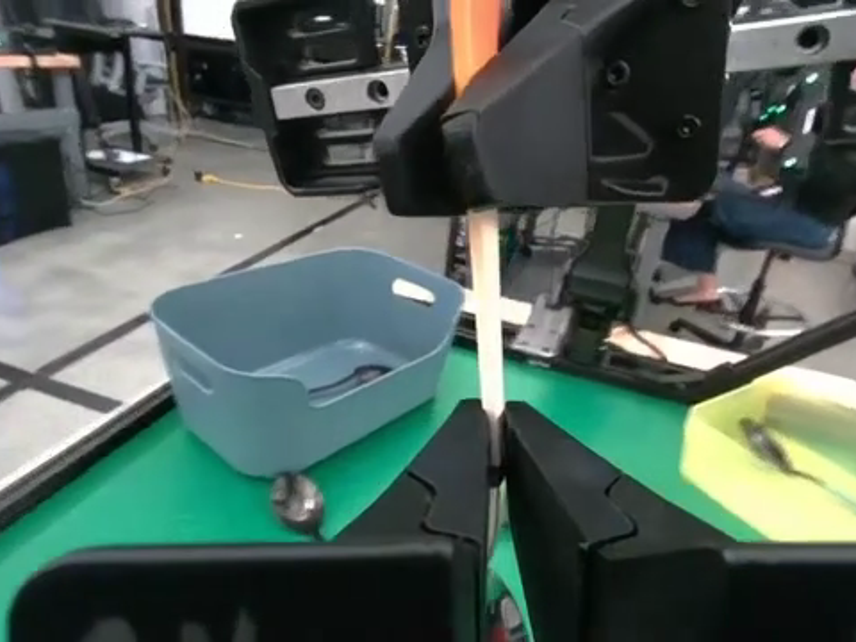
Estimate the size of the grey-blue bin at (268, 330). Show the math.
True size ≈ 27.4 cm
Edges: (174, 396), (455, 322)
Size in pixels = √((455 - 174)² + (396 - 322)²) = 291 px
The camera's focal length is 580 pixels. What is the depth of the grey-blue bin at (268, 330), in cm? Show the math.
Depth = focal length · true size / size in pixels = 580 · 27.4 / 291 = 54.6 cm
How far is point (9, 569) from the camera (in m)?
0.382
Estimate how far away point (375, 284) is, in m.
0.662
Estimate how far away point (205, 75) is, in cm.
506.3
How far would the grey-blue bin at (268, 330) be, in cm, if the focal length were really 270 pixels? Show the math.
Depth = focal length · true size / size in pixels = 270 · 27.4 / 291 = 25.4 cm
